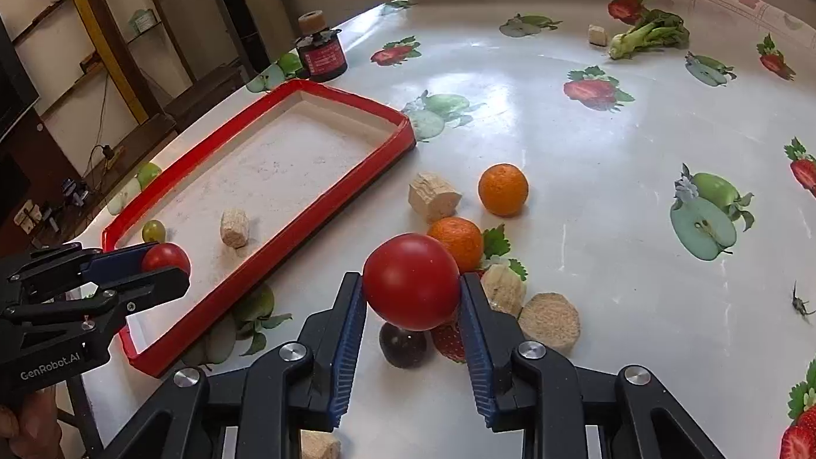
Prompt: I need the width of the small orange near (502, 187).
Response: around 3.4 cm

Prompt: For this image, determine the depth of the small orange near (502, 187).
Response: around 23.0 cm

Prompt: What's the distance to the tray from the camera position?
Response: around 34.9 cm

